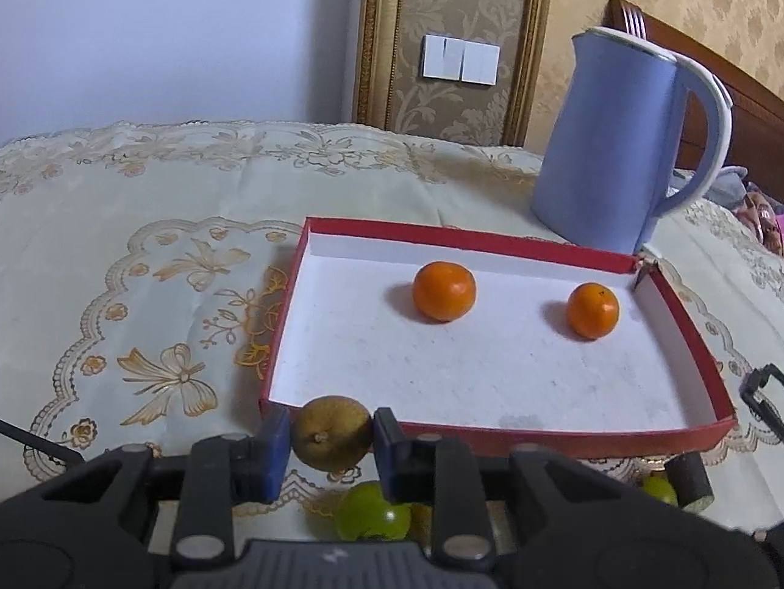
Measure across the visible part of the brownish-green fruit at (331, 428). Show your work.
Real span ≈ 2.5 cm
Endpoints: (331, 395), (331, 471)
Span in pixels = 471 - 395 = 76 px
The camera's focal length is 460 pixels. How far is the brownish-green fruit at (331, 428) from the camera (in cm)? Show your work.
Depth = focal length · real span / span in pixels = 460 · 2.5 / 76 = 15.1 cm
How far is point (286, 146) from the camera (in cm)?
57.3
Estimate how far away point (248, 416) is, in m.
0.25
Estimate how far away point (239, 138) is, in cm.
59.4
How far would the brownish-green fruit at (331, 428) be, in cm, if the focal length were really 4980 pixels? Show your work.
Depth = focal length · real span / span in pixels = 4980 · 2.5 / 76 = 163.8 cm
